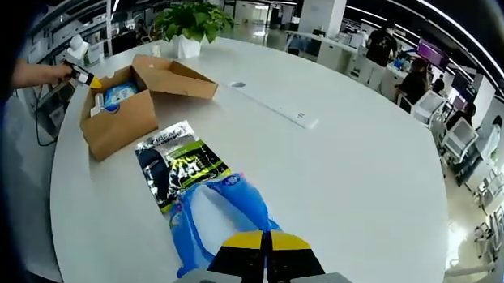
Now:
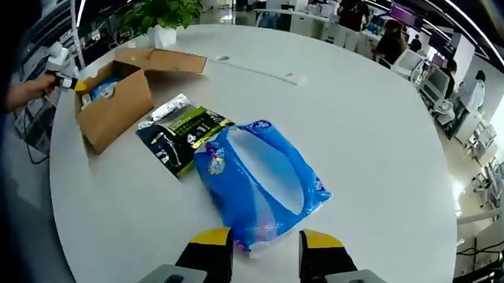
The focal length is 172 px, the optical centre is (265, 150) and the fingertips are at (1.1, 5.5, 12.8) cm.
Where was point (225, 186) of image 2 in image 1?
[180, 242]
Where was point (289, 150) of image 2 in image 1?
[253, 209]
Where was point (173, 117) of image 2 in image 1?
[172, 145]
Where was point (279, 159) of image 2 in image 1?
[241, 218]
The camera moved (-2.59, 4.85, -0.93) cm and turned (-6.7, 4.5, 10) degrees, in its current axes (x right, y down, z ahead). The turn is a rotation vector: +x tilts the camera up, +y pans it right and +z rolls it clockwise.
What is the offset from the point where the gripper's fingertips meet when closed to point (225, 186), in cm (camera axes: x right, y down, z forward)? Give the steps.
Same point in image 1: (180, 242)
Lens distortion: too large to triangulate
Depth ≈ 14.8 cm
Right of the camera ≈ -3.6 cm
Down from the camera ≈ 3.3 cm
Offset = (right, down, depth) − fingertips = (-3.6, 3.3, 14.8) − (1.1, 5.5, 12.8) = (-4.7, -2.2, 2.0) cm
Between the fingers? no
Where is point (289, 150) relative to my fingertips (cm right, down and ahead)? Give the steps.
Same point in image 1: (253, 209)
Lens distortion: too large to triangulate
Depth ≈ 16.0 cm
Right of the camera = (x − centre x) × depth ÷ focal length = (289 − 265) × 16.0 ÷ 172 = 2.2 cm
Down from the camera = (y − centre y) × depth ÷ focal length = (150 − 150) × 16.0 ÷ 172 = 0.0 cm
Offset = (right, down, depth) − fingertips = (2.2, 0.0, 16.0) − (1.1, 5.5, 12.8) = (1.1, -5.5, 3.2) cm
Between the fingers? no
